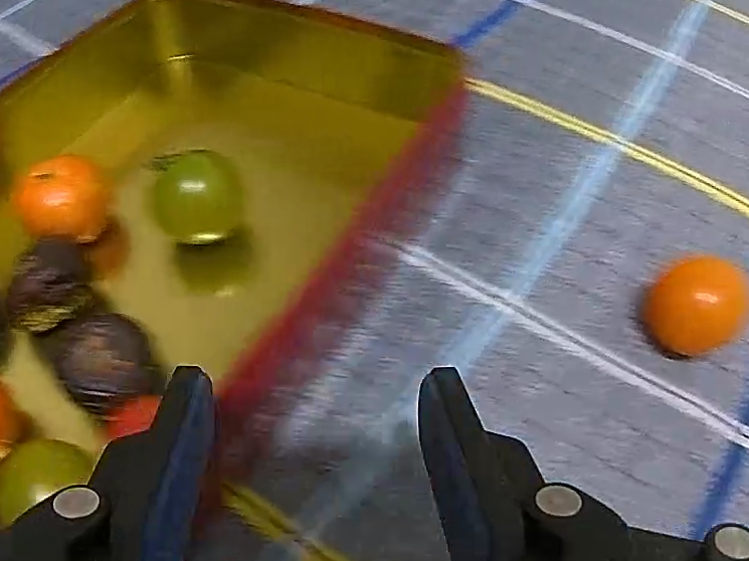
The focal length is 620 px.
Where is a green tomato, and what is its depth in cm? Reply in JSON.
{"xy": [197, 198], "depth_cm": 22.1}
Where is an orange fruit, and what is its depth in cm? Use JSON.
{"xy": [700, 303], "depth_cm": 17.4}
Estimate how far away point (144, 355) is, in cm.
19.1
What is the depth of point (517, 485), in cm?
8.0
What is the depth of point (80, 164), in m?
0.237
